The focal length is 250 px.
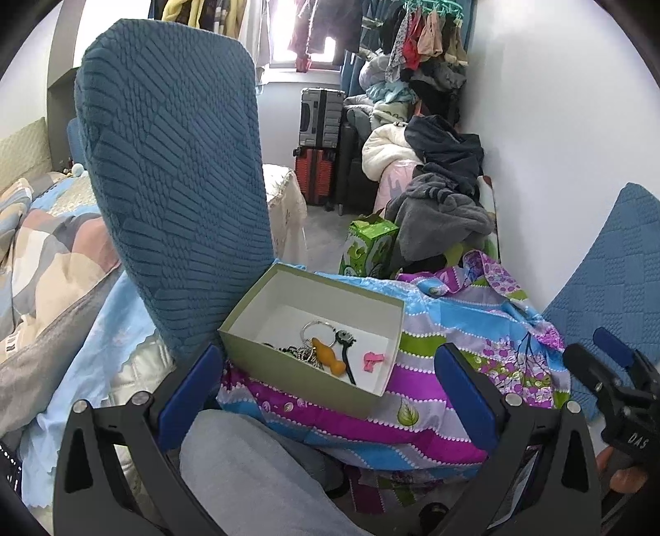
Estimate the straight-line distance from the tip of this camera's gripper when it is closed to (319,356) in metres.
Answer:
0.30

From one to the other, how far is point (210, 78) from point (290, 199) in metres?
0.58

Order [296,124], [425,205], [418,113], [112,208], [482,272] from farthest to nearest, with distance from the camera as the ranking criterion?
[296,124] → [418,113] → [425,205] → [482,272] → [112,208]

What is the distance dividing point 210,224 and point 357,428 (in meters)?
0.37

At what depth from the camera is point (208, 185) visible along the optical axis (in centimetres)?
29.8

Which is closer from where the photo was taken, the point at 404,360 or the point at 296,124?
the point at 404,360

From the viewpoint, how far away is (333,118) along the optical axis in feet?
4.48

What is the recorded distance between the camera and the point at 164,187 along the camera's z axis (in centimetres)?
21.6

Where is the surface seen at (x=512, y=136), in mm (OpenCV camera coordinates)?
(789, -575, 745)

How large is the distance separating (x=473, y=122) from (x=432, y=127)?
1.457 feet

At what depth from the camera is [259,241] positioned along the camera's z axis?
19.50 inches

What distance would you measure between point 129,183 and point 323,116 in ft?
4.89

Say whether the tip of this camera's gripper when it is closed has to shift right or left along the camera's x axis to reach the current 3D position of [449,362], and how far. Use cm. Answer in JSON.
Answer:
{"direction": "right", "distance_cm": 5.2}

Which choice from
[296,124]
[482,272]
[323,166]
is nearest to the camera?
[482,272]

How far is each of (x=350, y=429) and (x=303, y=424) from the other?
7.4 centimetres

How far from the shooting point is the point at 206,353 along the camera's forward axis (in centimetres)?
9.4

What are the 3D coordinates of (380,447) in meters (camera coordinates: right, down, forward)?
(0.094, 0.309, 0.361)

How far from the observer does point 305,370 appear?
310mm

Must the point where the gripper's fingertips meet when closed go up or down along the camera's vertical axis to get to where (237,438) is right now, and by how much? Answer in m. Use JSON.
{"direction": "down", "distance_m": 0.154}

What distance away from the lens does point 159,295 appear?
0.729ft

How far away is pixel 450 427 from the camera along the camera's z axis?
328 millimetres

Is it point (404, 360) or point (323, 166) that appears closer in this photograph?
point (404, 360)

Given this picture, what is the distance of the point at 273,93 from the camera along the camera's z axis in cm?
173.6

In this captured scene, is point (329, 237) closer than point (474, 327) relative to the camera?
No

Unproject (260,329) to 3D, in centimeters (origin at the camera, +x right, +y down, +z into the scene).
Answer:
(-12.6, 10.9, 46.0)

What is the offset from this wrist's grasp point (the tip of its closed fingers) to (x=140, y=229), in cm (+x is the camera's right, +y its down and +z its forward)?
(-17.3, -7.5, 5.6)

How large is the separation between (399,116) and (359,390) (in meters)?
1.41
